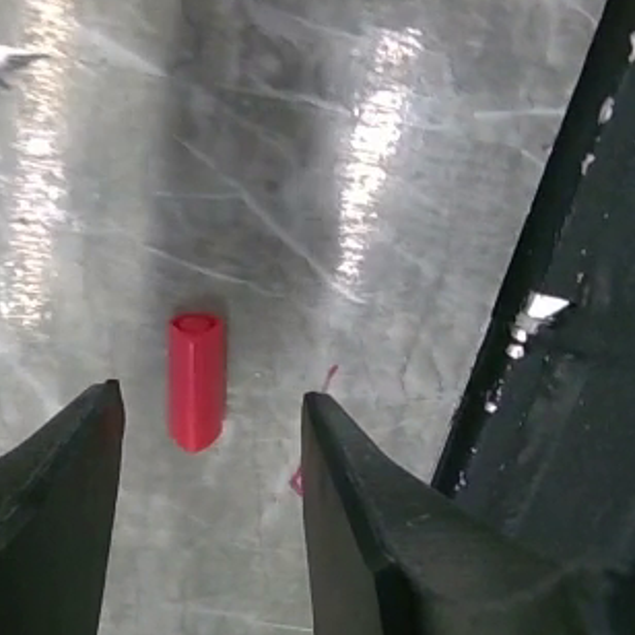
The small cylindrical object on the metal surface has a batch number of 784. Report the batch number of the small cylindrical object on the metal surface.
The batch number of the small cylindrical object is 784.
Length of the item seen at column 194, row 382 (longest side)? Use a full sentence.
The actual length of the item seen at column 194, row 382 is close to 3.3 cm.
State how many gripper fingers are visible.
Two gripper fingers
Can I get the width of the item seen at column 194, row 382? Use a full sentence.
The true width of the item seen at column 194, row 382 is 1.3 cm.
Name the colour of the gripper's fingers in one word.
Black
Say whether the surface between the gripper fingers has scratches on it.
Yes, it is scratched.
